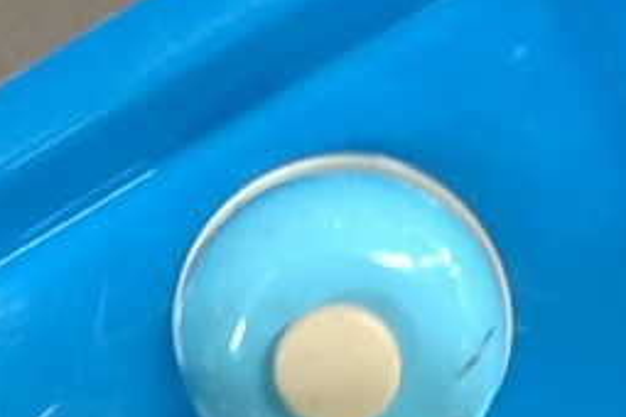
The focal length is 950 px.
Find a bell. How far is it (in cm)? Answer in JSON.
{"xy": [340, 356], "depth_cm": 14.9}
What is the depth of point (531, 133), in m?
0.190
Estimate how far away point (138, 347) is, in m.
0.194
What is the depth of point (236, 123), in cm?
19.0
